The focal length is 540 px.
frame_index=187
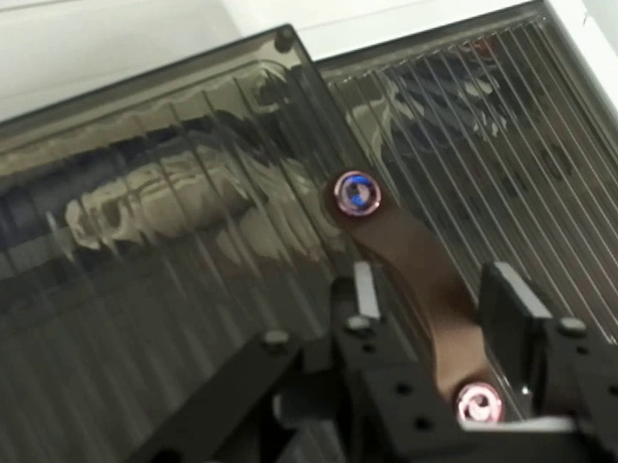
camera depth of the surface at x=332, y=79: 23.8 cm
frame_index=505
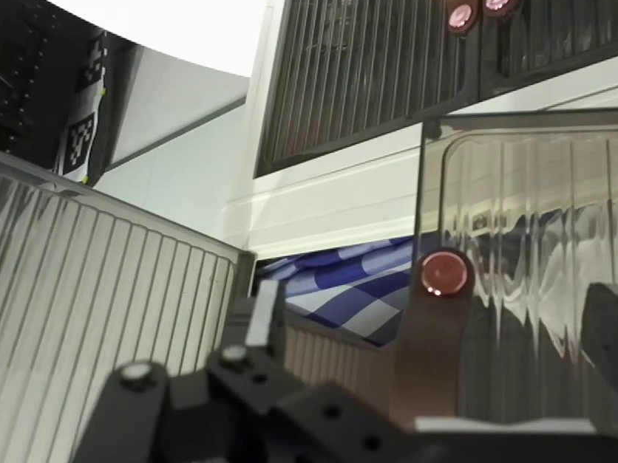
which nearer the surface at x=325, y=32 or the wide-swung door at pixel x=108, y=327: the wide-swung door at pixel x=108, y=327
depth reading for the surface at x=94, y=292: 33.7 cm
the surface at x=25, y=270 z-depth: 31.0 cm
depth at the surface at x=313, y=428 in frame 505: 8.7 cm
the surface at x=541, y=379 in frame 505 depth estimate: 22.7 cm
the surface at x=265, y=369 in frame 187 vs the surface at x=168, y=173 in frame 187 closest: the surface at x=265, y=369 in frame 187
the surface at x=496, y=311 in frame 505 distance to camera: 24.8 cm
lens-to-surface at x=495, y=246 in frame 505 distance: 26.0 cm
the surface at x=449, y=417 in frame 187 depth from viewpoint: 8.9 cm
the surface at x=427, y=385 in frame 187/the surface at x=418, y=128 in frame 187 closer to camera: the surface at x=427, y=385 in frame 187
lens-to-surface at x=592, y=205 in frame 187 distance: 28.0 cm
